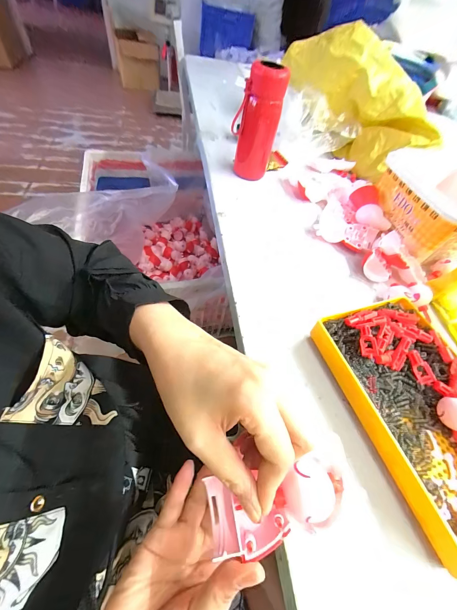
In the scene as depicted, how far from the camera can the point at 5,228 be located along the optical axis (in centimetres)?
22.3

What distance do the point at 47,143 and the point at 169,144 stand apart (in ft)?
3.205

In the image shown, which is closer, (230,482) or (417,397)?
(230,482)

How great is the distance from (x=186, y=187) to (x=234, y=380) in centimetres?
146.0

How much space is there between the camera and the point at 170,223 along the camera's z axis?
4.584 ft

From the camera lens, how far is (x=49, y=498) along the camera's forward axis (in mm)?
221

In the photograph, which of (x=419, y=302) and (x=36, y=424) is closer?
(x=36, y=424)

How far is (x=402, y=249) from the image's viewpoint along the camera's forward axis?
39.4cm

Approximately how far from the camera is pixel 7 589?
0.171 metres

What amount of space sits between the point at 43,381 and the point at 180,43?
152.0 centimetres

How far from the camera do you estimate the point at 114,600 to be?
0.165 meters

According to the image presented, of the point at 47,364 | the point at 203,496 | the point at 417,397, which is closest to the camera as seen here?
the point at 203,496

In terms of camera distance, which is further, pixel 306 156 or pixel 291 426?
pixel 306 156

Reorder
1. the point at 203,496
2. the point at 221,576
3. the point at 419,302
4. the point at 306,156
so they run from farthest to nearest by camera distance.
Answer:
the point at 306,156, the point at 419,302, the point at 203,496, the point at 221,576

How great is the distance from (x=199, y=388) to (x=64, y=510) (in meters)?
0.191

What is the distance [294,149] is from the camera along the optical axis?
57.9 cm

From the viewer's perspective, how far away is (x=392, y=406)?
0.882 ft

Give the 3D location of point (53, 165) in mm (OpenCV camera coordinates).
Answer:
(-1311, -1044, 1881)

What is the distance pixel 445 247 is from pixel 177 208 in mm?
1365

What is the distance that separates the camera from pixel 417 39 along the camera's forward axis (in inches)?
36.22

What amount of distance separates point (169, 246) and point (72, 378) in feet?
3.401

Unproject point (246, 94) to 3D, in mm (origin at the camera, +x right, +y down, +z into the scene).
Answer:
(32, -368, 438)

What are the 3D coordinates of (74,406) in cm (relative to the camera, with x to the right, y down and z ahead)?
(-15.7, 10.4, 25.5)
